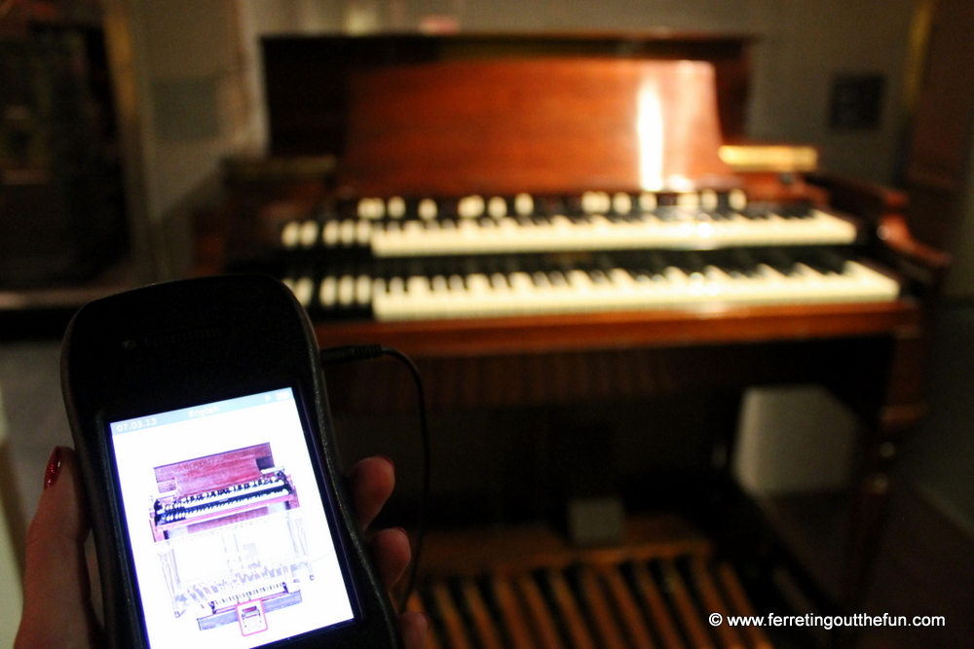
The lower manual keyboard at (x=592, y=289) and the upper manual keyboard at (x=565, y=226) are 0.2m apart.
Measured end to end, the lower manual keyboard at (x=592, y=289) is approximately 1.0m.
In this image, the depth of the lower manual keyboard at (x=592, y=289) is roughly 1.6m.
